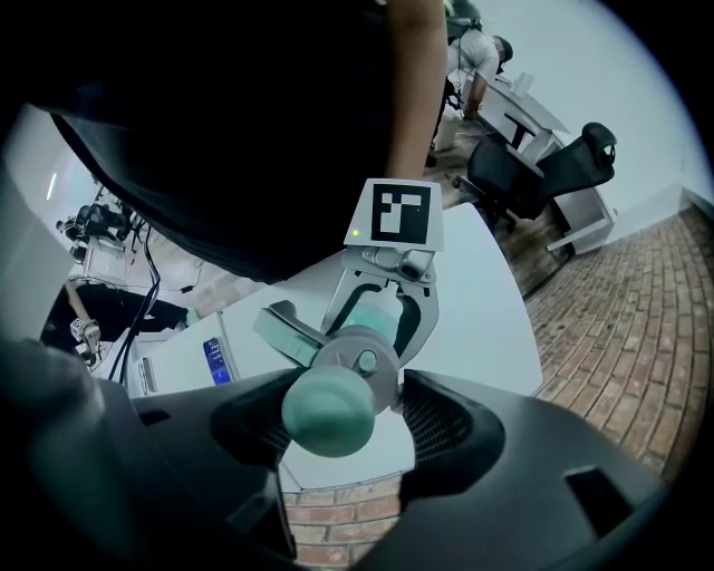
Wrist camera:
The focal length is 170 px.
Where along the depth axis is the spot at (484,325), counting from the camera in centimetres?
35.4 cm.
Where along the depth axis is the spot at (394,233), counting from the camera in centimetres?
13.6 cm.
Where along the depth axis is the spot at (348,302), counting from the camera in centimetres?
18.7 cm.
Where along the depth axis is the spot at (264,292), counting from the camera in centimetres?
40.2 cm.
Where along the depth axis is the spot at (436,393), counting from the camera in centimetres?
6.0 cm.
